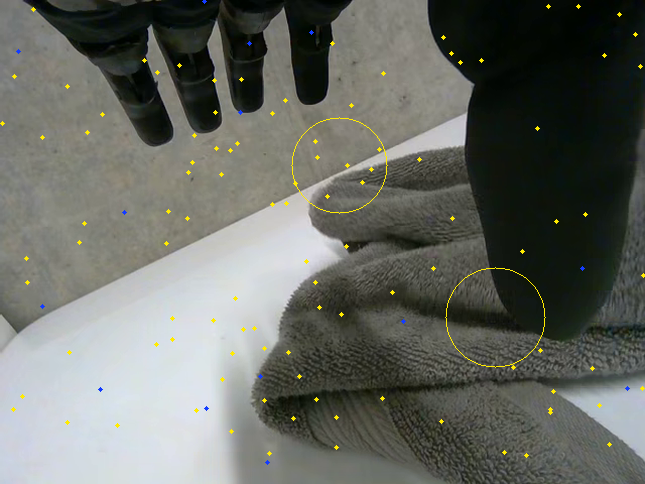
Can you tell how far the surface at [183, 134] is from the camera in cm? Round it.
64 cm
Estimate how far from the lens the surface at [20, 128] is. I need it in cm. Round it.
57 cm
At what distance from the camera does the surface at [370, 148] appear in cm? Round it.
75 cm
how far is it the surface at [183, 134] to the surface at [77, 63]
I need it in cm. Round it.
17 cm
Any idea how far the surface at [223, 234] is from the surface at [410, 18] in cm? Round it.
51 cm
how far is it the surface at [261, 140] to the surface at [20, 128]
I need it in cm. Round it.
35 cm
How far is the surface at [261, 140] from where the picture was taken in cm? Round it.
68 cm
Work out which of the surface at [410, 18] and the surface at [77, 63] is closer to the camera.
the surface at [77, 63]
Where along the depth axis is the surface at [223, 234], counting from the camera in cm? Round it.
67 cm
